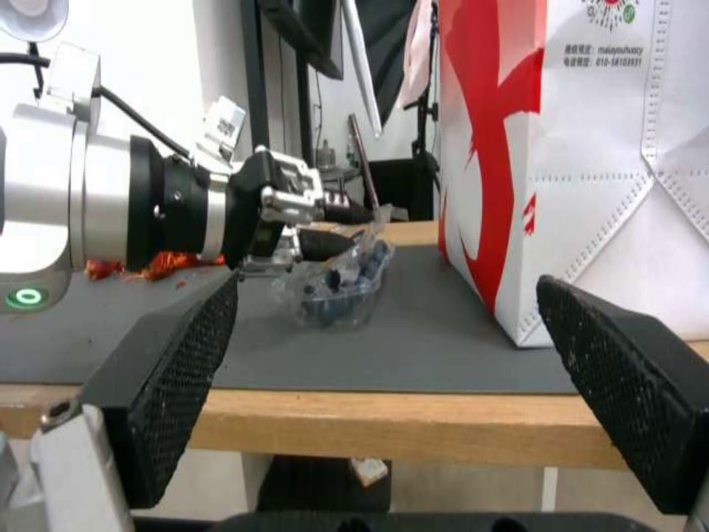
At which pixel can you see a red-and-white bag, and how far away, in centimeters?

<577, 148>, 24.6 cm

